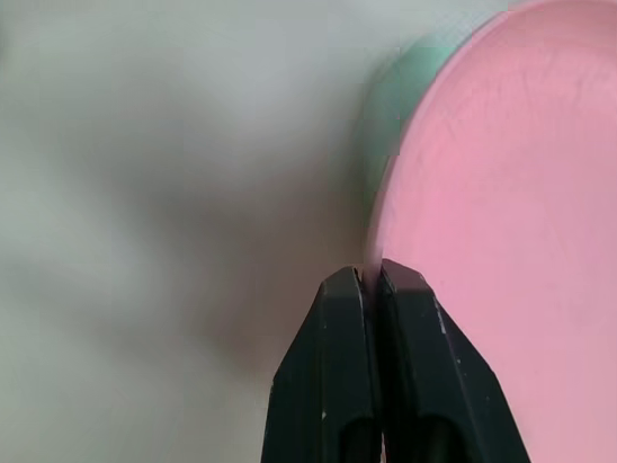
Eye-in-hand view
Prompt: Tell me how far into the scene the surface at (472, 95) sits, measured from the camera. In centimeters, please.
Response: 13.0 cm

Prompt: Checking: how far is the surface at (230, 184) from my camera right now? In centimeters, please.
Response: 19.7 cm

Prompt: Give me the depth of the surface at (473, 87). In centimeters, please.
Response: 12.9 cm

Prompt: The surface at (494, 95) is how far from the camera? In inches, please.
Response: 5.3 in

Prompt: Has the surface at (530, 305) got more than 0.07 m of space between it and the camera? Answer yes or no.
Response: Yes

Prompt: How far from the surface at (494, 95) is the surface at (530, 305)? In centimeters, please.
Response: 6.5 cm

